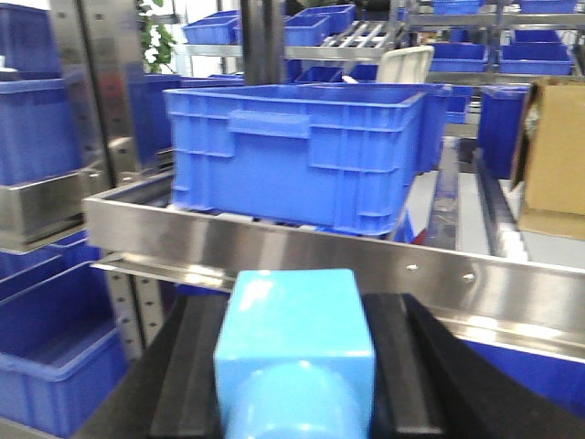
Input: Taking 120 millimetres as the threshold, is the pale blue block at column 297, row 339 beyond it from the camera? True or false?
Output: false
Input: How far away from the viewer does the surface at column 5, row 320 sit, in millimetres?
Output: I'd say 1052 millimetres.
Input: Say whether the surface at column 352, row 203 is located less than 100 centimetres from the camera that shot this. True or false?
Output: true
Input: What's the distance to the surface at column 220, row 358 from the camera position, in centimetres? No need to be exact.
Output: Depth: 8 centimetres.
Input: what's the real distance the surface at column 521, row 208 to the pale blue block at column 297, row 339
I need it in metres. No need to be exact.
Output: Around 0.69 metres, point to point.
